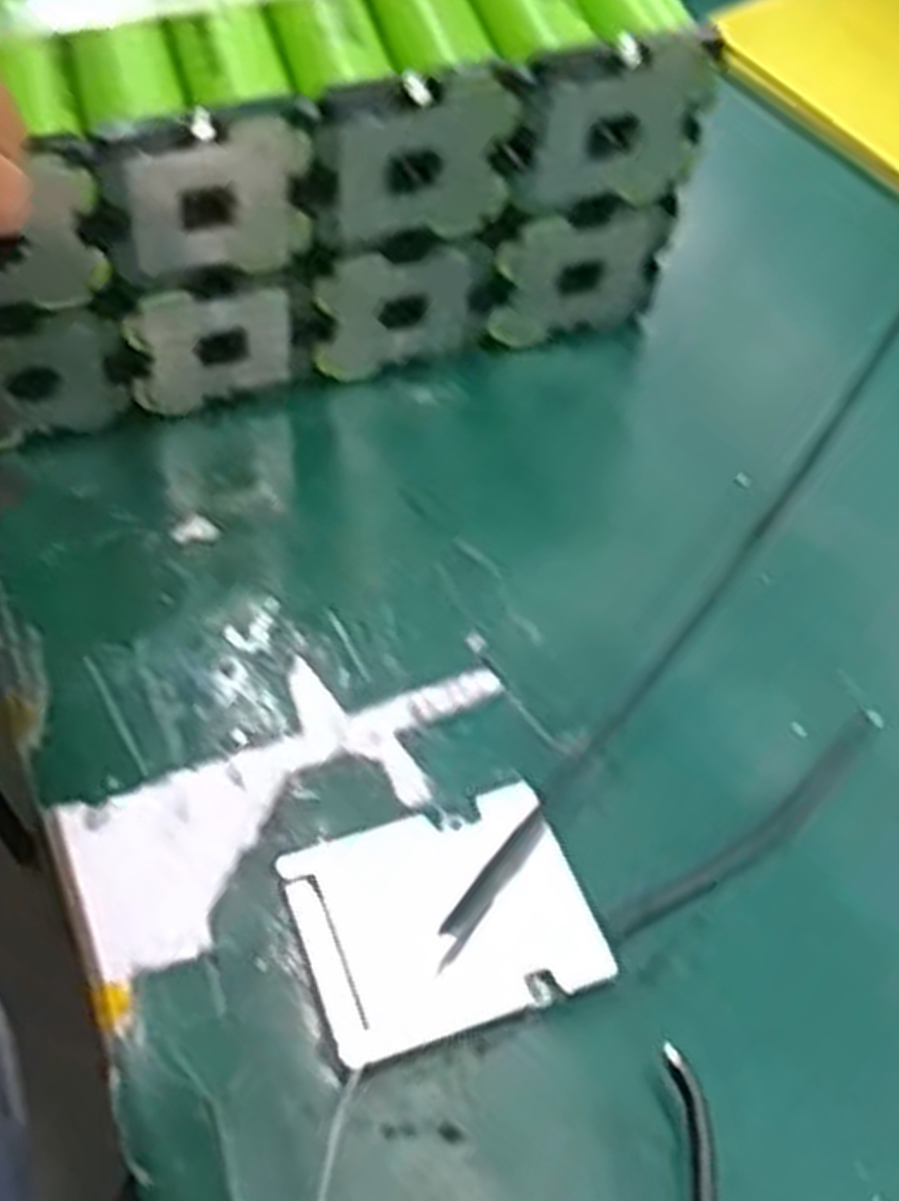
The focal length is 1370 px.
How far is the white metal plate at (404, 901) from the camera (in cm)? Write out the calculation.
Edges: (306, 970), (575, 876)
Real size: about 8.2 cm
Size in pixels = sqrt((575 - 306)^2 + (970 - 876)^2) = 285 px
Depth = focal length * real size / size in pixels = 1370 * 8.2 / 285 = 39.4 cm
